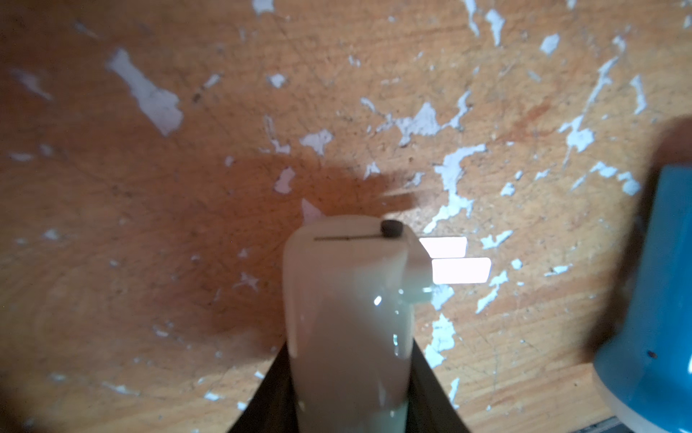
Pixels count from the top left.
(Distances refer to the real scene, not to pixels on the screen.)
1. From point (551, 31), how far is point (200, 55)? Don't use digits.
eleven centimetres
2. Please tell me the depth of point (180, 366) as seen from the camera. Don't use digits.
nine centimetres
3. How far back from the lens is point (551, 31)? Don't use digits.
eight centimetres
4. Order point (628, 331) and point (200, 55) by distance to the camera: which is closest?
point (200, 55)
